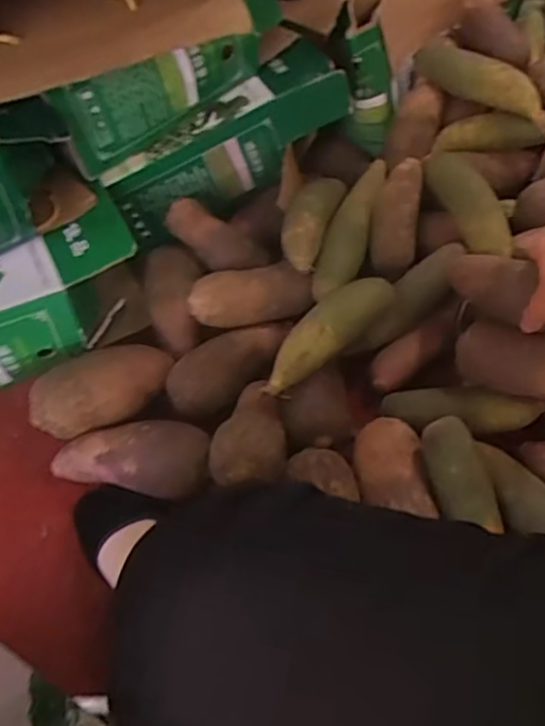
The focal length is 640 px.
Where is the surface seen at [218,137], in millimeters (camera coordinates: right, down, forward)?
(-69, -286, 807)

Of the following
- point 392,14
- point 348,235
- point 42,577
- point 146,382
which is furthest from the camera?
point 392,14

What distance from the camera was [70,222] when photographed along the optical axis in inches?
29.76

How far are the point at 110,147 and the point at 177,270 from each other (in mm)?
167

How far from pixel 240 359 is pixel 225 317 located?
0.055m

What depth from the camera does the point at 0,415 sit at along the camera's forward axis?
773 millimetres

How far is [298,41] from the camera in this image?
2.820 ft

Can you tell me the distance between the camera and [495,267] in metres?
0.679

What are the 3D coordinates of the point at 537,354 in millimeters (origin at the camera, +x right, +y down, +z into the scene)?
(276, -8, 654)

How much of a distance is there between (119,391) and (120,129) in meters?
0.317

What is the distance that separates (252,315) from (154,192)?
0.219 meters

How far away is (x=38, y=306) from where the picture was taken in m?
0.705

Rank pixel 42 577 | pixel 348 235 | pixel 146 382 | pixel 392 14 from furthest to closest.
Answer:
pixel 392 14, pixel 348 235, pixel 146 382, pixel 42 577

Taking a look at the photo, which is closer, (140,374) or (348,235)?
(140,374)

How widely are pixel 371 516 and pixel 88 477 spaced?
19.22 inches

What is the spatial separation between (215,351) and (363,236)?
24.3 cm

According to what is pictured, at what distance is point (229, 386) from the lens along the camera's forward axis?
28.88 inches

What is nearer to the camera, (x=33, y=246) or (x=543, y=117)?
(x=33, y=246)

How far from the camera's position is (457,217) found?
776 millimetres

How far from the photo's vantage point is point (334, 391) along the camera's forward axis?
2.321ft

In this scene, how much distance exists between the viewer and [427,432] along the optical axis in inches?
25.50

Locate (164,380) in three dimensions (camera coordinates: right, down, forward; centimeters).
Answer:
(-12.6, 2.0, 74.6)

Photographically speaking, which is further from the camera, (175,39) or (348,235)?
(348,235)
